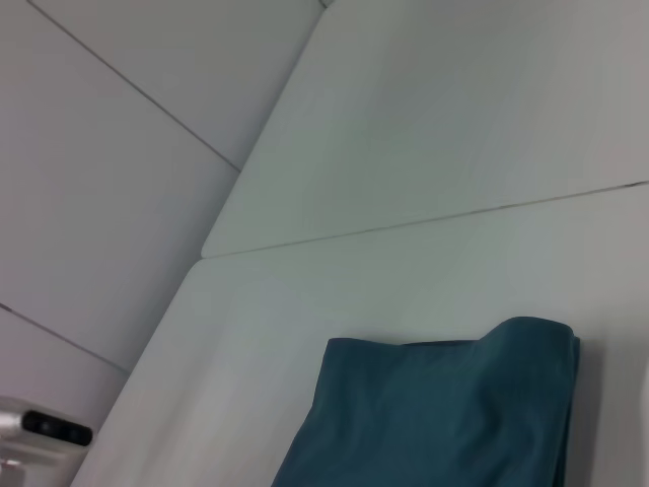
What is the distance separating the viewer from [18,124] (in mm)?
913

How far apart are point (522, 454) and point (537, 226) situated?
0.627ft

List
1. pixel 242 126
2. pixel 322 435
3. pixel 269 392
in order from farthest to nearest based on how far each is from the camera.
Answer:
pixel 242 126 → pixel 269 392 → pixel 322 435

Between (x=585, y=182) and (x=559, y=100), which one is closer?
(x=585, y=182)

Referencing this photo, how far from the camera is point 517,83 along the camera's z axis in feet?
2.093

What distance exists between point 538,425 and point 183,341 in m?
0.581

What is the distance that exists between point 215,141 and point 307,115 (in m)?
0.198

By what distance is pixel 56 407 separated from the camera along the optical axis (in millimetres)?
940

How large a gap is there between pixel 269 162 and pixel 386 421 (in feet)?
1.977

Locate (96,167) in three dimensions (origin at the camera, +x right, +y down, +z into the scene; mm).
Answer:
(-370, -125, 979)

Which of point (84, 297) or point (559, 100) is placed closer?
point (559, 100)

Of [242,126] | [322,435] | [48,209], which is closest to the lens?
[322,435]

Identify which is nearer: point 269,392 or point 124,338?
point 269,392

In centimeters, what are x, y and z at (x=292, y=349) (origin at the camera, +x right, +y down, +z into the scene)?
(-4.1, 11.0, 65.8)

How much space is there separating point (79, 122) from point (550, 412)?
83.6 cm

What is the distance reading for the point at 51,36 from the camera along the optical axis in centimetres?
94.0

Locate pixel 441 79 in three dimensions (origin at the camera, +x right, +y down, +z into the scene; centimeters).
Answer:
(13.6, -20.5, 75.7)

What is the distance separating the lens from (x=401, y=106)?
79.1 cm

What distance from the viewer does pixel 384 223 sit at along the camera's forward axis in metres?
0.666

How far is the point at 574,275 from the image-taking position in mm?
451

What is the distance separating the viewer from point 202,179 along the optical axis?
42.88 inches

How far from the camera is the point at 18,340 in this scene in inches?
35.91

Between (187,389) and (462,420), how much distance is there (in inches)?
17.22
